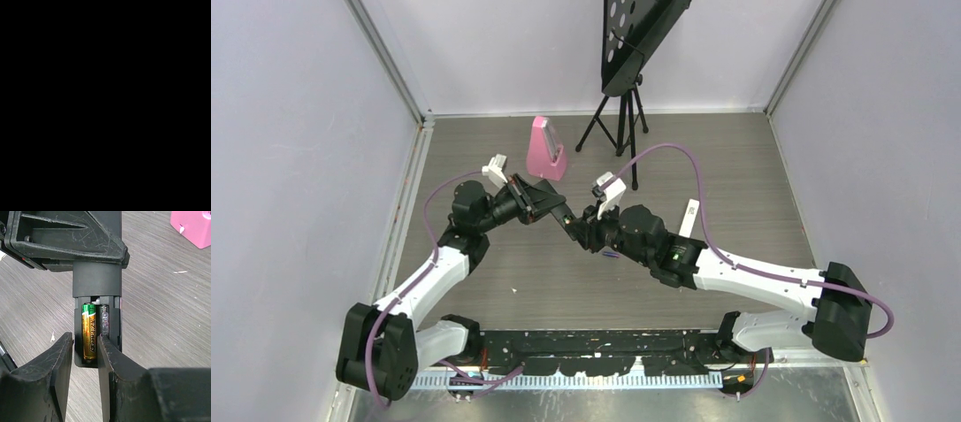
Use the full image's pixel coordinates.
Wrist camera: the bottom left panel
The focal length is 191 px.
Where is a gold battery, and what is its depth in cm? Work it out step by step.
Pixel: (88, 336)
Edges: (88, 303), (89, 362)
Size in pixels = √((89 − 88)² + (362 − 303)²) = 59 px
Real size ≈ 4.4 cm
Depth = focal length × real size / size in pixels = 191 × 4.4 / 59 = 14.2 cm
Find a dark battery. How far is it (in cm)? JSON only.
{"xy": [105, 321], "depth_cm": 14.1}
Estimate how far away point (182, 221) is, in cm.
37.6
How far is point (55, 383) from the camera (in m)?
0.077
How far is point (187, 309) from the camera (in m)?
0.343
